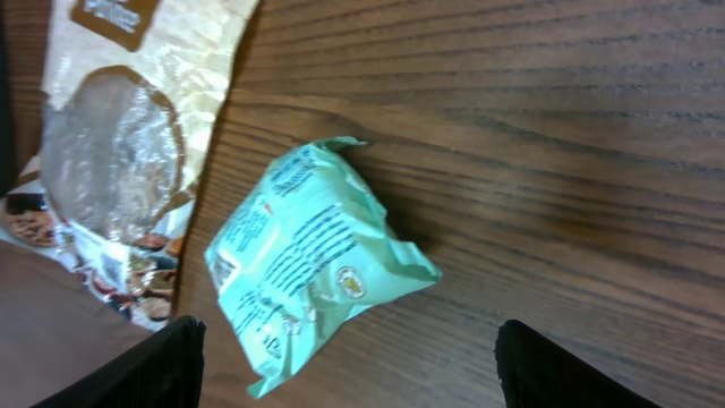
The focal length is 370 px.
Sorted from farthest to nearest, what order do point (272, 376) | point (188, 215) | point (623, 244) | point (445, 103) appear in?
1. point (188, 215)
2. point (272, 376)
3. point (445, 103)
4. point (623, 244)

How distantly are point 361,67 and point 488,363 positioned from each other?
0.426ft

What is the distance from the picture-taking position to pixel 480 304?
14.2 centimetres

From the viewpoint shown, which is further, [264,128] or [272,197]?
[264,128]

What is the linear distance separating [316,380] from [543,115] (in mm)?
161

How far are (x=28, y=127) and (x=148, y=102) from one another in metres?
0.218

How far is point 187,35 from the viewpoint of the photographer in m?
0.175

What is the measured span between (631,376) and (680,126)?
8.1 cm

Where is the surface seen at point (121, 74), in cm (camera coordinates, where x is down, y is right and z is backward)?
(-6.6, -12.2, -18.7)

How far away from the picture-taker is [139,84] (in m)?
0.185

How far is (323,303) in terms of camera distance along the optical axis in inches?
5.51

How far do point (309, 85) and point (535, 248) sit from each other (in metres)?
0.117

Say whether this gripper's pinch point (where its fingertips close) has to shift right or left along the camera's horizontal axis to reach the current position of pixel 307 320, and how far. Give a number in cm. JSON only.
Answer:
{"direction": "left", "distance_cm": 2.0}

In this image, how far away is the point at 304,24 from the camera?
0.544 feet

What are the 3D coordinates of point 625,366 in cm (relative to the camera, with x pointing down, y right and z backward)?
(5.4, 8.8, -12.0)

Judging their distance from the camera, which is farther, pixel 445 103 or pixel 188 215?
pixel 188 215

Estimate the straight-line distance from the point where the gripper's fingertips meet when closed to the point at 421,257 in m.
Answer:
0.038

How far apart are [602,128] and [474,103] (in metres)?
0.042

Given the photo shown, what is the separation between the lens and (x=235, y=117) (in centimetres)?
19.3

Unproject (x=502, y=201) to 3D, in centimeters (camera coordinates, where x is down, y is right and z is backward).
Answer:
(0.0, 5.2, -13.3)

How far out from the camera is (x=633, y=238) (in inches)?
4.54

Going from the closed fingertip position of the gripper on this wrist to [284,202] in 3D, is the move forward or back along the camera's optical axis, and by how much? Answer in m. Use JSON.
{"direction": "forward", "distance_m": 0.046}

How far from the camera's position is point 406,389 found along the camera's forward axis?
0.534ft

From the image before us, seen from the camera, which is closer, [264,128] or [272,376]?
[272,376]

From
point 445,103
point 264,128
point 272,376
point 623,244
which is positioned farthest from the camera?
point 264,128

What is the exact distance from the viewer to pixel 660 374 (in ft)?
0.381

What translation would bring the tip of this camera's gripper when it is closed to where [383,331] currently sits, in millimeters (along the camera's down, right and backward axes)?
(23, 11, -70)
